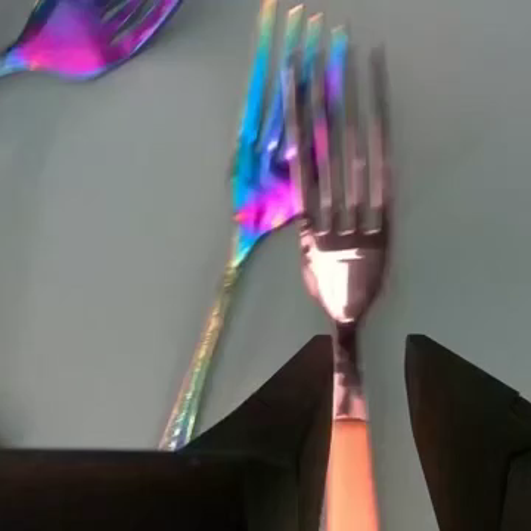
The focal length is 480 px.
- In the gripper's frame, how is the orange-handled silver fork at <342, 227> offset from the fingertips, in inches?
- It's 0.2 in left, 0.9 in up and 1.1 in forward.
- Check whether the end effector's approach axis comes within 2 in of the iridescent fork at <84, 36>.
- No.
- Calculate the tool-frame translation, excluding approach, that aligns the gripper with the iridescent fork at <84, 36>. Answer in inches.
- In the gripper frame, pointing the fingers straight at the iridescent fork at <84, 36> calls for a shift of 3.0 in left and 2.8 in up.
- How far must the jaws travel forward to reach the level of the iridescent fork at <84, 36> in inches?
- 1.9 in or so.
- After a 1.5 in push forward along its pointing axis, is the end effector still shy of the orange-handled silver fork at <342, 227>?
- No.
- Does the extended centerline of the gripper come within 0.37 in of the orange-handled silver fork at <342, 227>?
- No.
